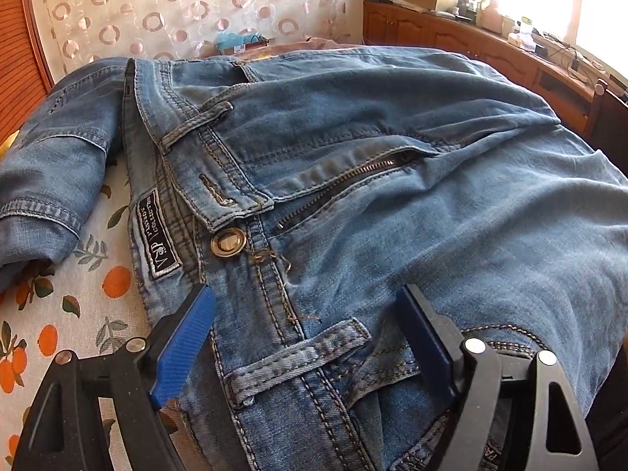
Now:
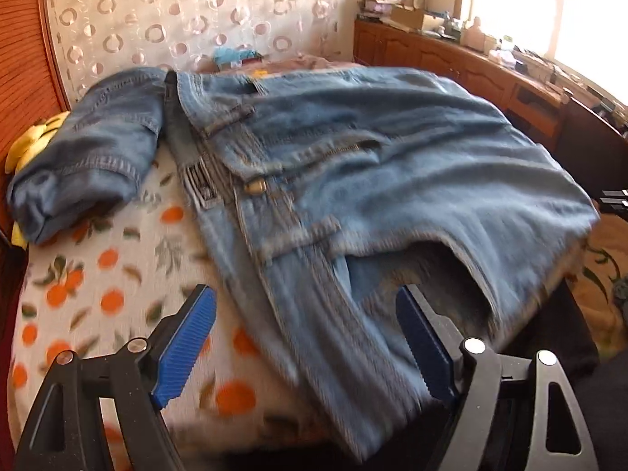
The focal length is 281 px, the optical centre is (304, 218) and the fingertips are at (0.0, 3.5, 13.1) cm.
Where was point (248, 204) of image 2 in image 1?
[219, 274]
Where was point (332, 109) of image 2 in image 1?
[350, 102]
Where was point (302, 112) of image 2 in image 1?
[305, 107]
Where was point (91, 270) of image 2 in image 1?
[32, 350]
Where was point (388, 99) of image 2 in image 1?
[423, 87]
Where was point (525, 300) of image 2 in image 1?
[595, 392]
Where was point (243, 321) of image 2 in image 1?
out of view
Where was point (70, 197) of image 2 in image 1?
out of view
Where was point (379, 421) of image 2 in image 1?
out of view
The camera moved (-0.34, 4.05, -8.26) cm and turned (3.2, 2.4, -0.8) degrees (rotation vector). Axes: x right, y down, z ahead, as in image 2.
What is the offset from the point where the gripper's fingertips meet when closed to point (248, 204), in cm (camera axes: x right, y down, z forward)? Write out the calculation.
Same point in image 1: (219, 274)
Lens distortion: small
Without the rotation = (219, 274) rotated by (-3.2, -2.4, 0.8) degrees = (204, 290)
Shift in y = 290 − 204 = 86 px
Pixels from centre = 290 − 218 = 72 px
Depth = (focal length × move down − pixels from centre × move ahead) / shift = (281 × 4.05 − 72 × (-8.26)) / 86 = (1138.05 − (-594.72)) / 86 = 1732.77 / 86 = 20.1 cm
Right of the camera = (x − centre x) × depth / focal length = (248 − 304) × 20.1 / 281 = -4.0 cm
Down from the camera = (y − centre y) × depth / focal length = (204 − 218) × 20.1 / 281 = -1.0 cm
From the fingertips = (right, down, depth) − fingertips = (-4.0, -1.0, 20.1) − (0.0, 3.5, 13.1) = (-4.0, -4.5, 7.0) cm
Would closing now pinch that exact spot? no
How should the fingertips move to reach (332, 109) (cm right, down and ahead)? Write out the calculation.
Same point in image 1: (350, 102)
Lens distortion: too large to triangulate
Estimated depth ≈ 26.0 cm
Right of the camera ≈ 2.7 cm
Down from the camera ≈ -10.8 cm
From the fingertips = (right, down, depth) − fingertips = (2.7, -10.8, 26.0) − (0.0, 3.5, 13.1) = (2.7, -14.3, 12.9) cm
Would closing now pinch that exact spot? no
